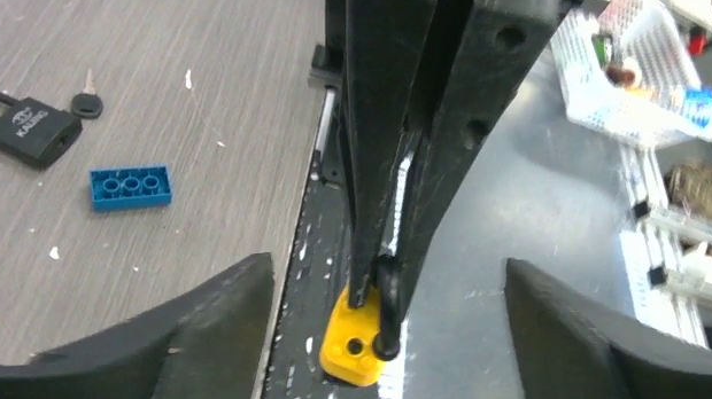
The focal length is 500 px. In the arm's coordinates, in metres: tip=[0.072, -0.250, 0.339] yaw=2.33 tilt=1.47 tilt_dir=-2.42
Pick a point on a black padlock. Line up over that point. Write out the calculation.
Black padlock: pixel (19, 129)
Spot straight below the gripper: (348, 303)
Offset right in the picture ~ -0.227 m
Offset up in the picture ~ 0.218 m
Picture right, in the arm's axes = (cos(yaw), sin(yaw)) = (cos(2.33), sin(2.33)) = (-0.688, 0.725)
Picture up, in the arm's axes = (-sin(yaw), cos(yaw)) = (-0.725, -0.688)
Move = offset right * picture right + offset up * picture up = -0.227 * (-0.688, 0.725) + 0.218 * (-0.725, -0.688) = (-0.002, -0.315) m
New position = tip + move = (0.072, -0.250) + (-0.002, -0.315) = (0.070, -0.565) m
Length of the move = sqrt((-0.002)**2 + (-0.315)**2) = 0.315 m
Lined up to begin with (within 0.02 m)? 0.315 >= 0.02, so no
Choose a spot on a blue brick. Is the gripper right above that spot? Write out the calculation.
Blue brick: pixel (129, 185)
Spot straight below the gripper: (348, 303)
Offset right in the picture ~ -0.132 m
Offset up in the picture ~ 0.193 m
Picture right, in the arm's axes = (cos(yaw), sin(yaw)) = (cos(2.33), sin(2.33)) = (-0.688, 0.725)
Picture up, in the arm's axes = (-sin(yaw), cos(yaw)) = (-0.725, -0.688)
Move = offset right * picture right + offset up * picture up = -0.132 * (-0.688, 0.725) + 0.193 * (-0.725, -0.688) = (-0.049, -0.228) m
New position = tip + move = (0.072, -0.250) + (-0.049, -0.228) = (0.023, -0.478) m
Length of the move = sqrt((-0.049)**2 + (-0.228)**2) = 0.233 m
Lined up (within 0.02 m)? 0.233 >= 0.02, so no
